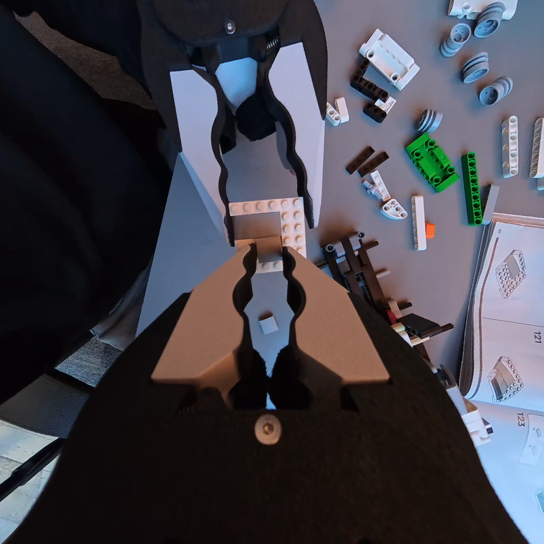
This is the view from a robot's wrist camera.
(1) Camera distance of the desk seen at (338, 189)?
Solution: about 240 millimetres
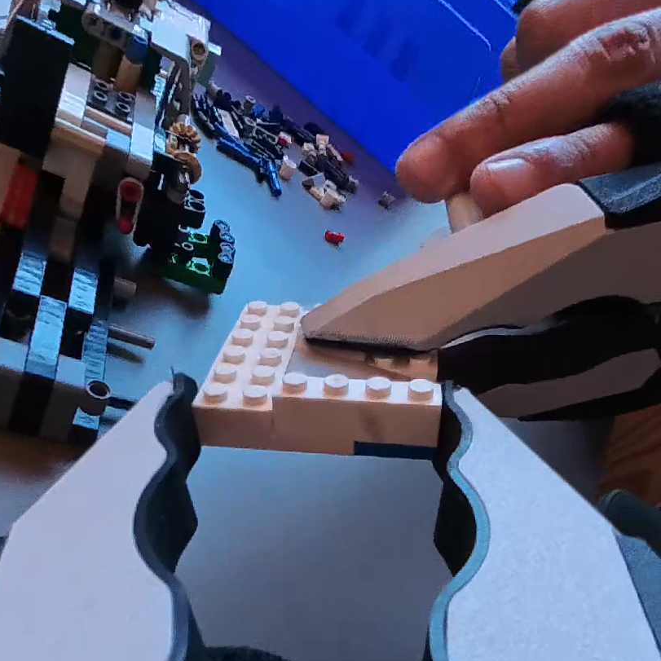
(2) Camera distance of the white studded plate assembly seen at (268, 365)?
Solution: about 139 millimetres
